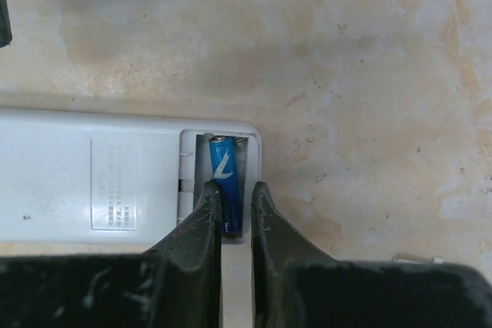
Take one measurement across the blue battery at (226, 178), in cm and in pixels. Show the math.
True span ≈ 4.3 cm
Edges: (221, 136), (233, 237)
Apparent span = √((233 - 221)² + (237 - 136)²) = 102 px
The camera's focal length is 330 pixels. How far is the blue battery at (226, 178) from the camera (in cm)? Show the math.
Distance = focal length × true span / apparent span = 330 × 4.3 / 102 = 13.9 cm
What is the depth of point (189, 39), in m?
0.142
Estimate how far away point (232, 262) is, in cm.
16.2
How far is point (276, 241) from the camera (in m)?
0.085
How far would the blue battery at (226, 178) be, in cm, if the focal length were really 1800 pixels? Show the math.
Distance = focal length × true span / apparent span = 1800 × 4.3 / 102 = 75.9 cm
